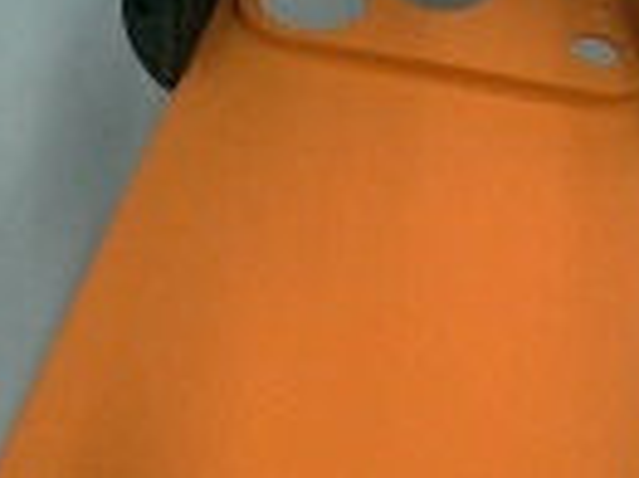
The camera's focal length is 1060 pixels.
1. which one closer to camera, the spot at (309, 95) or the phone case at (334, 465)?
The phone case at (334, 465)
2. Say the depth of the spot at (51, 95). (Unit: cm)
Approximately 25.2 centimetres
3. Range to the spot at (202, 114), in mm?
Approximately 153 millimetres
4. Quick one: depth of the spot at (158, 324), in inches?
Approximately 5.1 inches
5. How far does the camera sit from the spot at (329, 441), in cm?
Approximately 12.0 centimetres
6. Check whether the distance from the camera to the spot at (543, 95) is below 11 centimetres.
No
